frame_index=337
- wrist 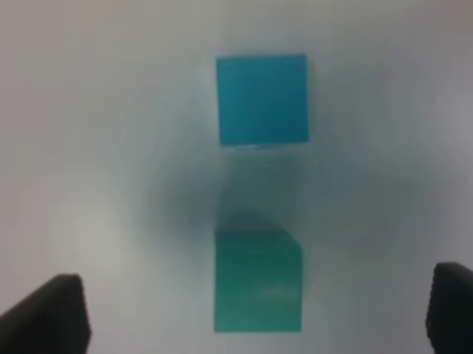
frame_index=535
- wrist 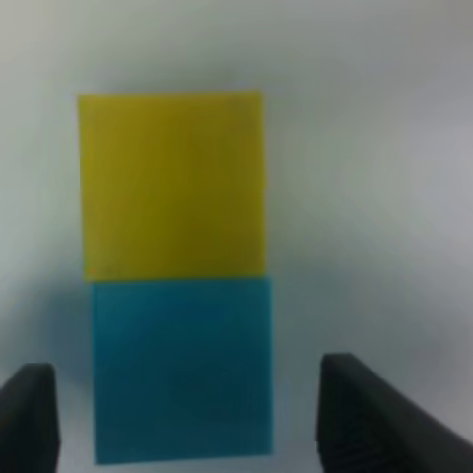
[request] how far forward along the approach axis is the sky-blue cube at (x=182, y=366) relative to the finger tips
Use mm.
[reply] 7 mm or so.
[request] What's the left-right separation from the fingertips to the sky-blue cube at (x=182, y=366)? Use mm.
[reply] About 2 mm right, I think.
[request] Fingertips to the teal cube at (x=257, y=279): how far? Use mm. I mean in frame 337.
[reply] I estimate 71 mm.
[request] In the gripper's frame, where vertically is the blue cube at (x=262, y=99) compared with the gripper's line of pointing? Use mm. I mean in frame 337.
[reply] A correction of 32 mm up.
